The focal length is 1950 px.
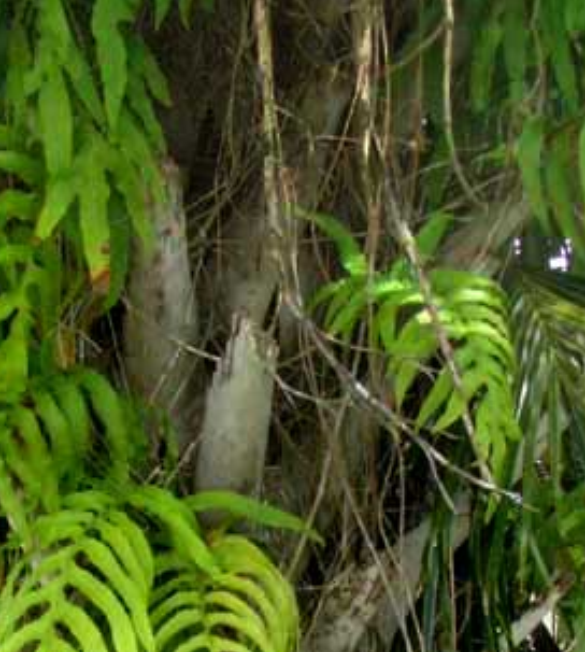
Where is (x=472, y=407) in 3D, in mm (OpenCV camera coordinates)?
(270, 123, 2942)

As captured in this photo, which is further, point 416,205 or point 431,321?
point 416,205

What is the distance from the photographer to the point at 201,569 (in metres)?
2.55

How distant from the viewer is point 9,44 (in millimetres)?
2770

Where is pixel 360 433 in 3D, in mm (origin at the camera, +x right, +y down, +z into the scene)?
(106, 168, 3045)

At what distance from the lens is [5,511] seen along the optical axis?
251 cm

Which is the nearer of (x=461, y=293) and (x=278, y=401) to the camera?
(x=461, y=293)

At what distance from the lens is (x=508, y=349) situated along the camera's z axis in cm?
257

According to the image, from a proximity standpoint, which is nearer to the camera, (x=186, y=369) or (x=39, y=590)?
(x=39, y=590)

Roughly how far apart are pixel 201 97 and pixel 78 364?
0.54 metres

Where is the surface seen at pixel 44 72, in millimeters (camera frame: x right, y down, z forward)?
(-327, -334, 2588)

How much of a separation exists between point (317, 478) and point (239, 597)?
47cm

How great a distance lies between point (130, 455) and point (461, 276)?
512 mm

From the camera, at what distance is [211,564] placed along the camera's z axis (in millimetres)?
2519

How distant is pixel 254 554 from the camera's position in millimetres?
2602

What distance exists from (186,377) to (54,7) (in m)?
0.62

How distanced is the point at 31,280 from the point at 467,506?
2.83 feet

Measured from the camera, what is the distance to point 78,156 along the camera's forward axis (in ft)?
8.47

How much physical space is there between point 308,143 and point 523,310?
421 mm

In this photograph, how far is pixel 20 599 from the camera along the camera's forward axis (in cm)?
236

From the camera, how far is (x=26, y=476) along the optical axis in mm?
2521
